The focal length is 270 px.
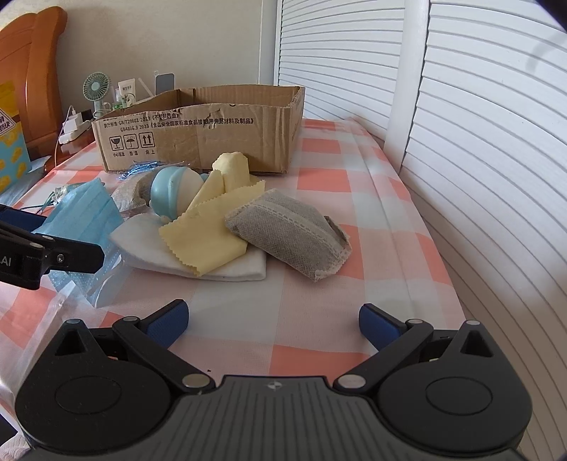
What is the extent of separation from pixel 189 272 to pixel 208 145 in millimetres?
155

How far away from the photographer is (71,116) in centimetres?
60.7

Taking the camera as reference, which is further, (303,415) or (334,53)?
(334,53)

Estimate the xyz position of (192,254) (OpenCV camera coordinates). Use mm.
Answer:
(-55, 8, 169)

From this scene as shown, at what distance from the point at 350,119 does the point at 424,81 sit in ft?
0.83

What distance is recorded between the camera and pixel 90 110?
70.6 centimetres

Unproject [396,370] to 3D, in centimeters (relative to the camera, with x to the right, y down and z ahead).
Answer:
(3.6, 3.9, 6.7)

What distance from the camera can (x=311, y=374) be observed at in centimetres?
12.0

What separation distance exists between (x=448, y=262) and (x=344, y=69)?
0.47m

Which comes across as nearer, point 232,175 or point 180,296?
point 180,296

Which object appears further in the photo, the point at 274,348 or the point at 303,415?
the point at 274,348

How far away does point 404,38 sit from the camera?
10.52 inches

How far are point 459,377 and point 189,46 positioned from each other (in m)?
1.12

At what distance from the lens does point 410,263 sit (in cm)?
18.1

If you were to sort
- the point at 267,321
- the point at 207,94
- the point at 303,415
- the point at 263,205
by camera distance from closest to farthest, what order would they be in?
the point at 303,415
the point at 267,321
the point at 263,205
the point at 207,94

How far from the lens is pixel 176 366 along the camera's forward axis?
65 millimetres

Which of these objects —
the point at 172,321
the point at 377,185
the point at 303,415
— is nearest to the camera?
the point at 303,415

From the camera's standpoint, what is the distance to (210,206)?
0.640 ft

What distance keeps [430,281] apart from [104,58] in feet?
3.81

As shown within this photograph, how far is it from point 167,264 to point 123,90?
0.73 meters

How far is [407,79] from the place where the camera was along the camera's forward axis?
0.980 feet

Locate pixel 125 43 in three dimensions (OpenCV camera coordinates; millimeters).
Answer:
(-564, -744, 655)

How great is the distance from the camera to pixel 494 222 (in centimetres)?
22.7
